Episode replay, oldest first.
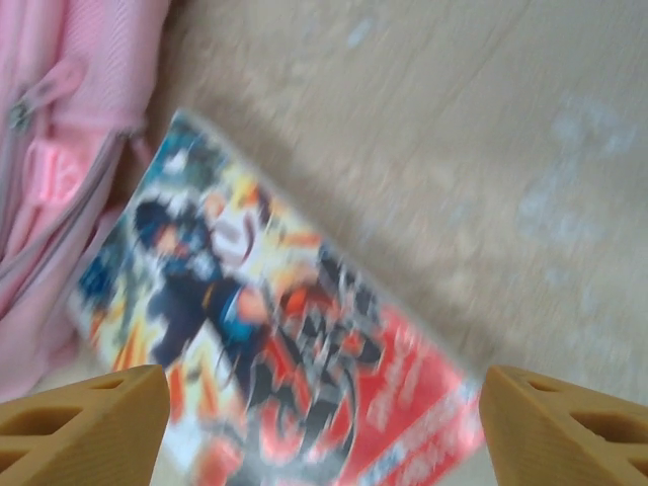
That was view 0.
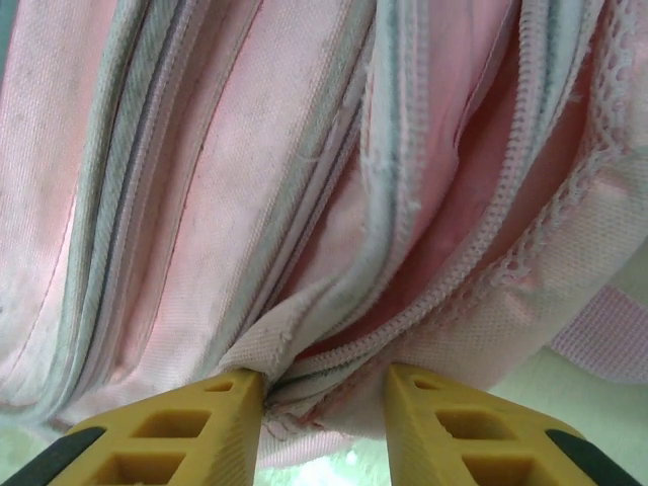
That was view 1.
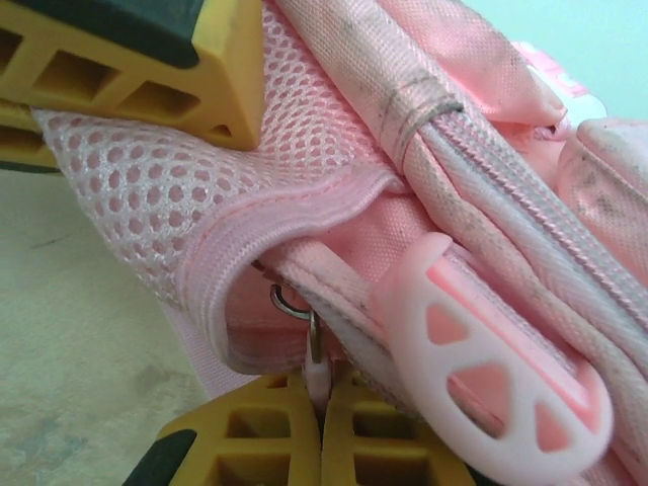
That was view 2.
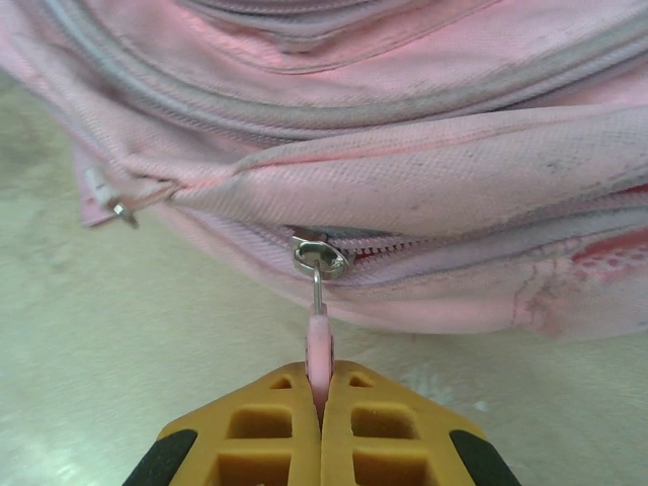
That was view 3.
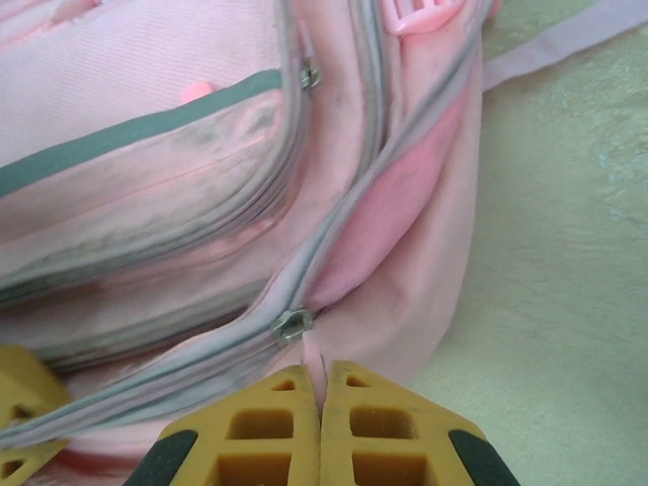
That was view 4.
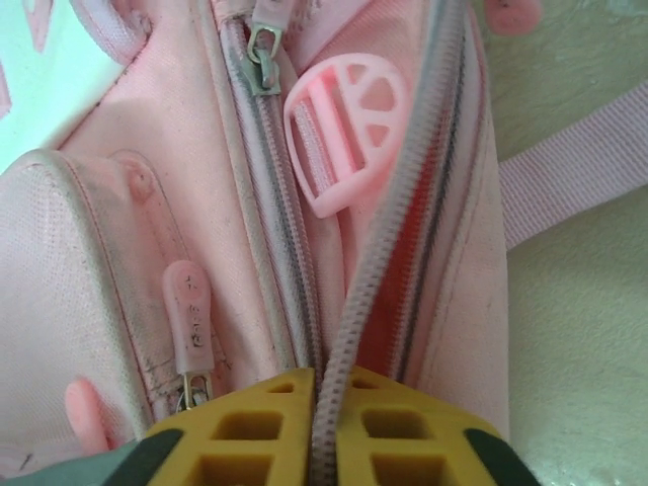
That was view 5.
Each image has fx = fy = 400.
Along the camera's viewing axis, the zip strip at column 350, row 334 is 7.0 centimetres out.
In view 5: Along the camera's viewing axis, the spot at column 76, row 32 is 12.8 centimetres out.
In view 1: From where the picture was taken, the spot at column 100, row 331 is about 11.2 centimetres away.
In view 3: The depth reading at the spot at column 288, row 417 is 7.0 centimetres.
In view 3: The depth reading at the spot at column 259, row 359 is 13.3 centimetres.
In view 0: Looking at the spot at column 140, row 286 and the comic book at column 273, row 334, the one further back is the spot at column 140, row 286.
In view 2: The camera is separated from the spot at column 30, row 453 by 10.9 centimetres.
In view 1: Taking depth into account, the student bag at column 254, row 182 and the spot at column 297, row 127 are 1.6 centimetres apart.
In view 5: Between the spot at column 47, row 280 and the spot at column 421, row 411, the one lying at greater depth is the spot at column 47, row 280.
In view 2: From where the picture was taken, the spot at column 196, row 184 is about 6.1 centimetres away.
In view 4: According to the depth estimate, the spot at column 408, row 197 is 14.7 centimetres from the camera.
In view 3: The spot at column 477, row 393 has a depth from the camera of 12.7 centimetres.
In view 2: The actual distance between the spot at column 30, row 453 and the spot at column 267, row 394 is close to 8.3 centimetres.
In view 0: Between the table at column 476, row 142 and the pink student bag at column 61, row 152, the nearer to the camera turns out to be the table.
